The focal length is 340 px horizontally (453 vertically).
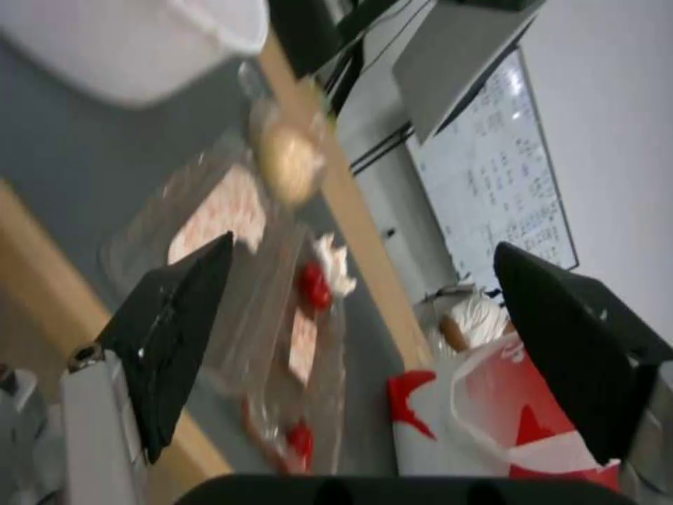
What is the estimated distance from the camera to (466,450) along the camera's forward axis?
0.385m

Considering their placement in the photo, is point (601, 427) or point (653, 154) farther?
point (653, 154)

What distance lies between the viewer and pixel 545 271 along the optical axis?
0.322ft

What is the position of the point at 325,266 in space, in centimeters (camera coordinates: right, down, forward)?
(-1.3, 1.2, 43.0)

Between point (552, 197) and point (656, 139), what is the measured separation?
813 mm

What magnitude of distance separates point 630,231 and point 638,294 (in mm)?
535

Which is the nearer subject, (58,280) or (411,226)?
(58,280)

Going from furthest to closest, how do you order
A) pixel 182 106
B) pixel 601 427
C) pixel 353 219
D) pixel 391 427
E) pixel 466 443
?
pixel 353 219 > pixel 391 427 > pixel 466 443 > pixel 182 106 > pixel 601 427

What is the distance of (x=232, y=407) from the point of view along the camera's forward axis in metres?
0.239

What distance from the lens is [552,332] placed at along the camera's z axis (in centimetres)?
9.6

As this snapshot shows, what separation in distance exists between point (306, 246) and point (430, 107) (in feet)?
5.108

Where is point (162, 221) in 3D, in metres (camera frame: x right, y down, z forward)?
(-0.121, -0.017, 0.236)

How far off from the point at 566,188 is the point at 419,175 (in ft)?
4.168

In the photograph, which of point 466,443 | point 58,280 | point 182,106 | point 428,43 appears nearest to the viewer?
point 58,280

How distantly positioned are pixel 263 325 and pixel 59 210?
0.486 ft

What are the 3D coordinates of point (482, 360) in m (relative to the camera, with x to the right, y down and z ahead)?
(0.186, 0.101, 0.430)

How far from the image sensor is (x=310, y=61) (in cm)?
62.9

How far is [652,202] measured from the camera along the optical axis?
9.448 ft

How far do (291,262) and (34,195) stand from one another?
0.206 metres

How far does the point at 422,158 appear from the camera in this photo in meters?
2.887

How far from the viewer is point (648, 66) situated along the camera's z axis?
8.384ft

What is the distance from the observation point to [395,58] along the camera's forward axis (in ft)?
9.057
